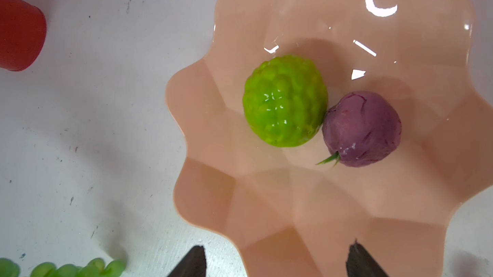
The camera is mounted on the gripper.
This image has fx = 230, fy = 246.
Which lies at a smaller distance from the gripper's fingertips, the bowl at <384, 40> or the lime-green ball at <286, 95>?
A: the lime-green ball
B: the bowl
Answer: A
hey, in this photo is the lime-green ball at <286, 95> on the left or right side of the mauve ball at <361, 129>?
A: left
B: right
Answer: A
Please state whether the bowl at <384, 40> is down or up from the mauve ball at <361, 129> in the image frame.
A: down
B: up
Answer: B
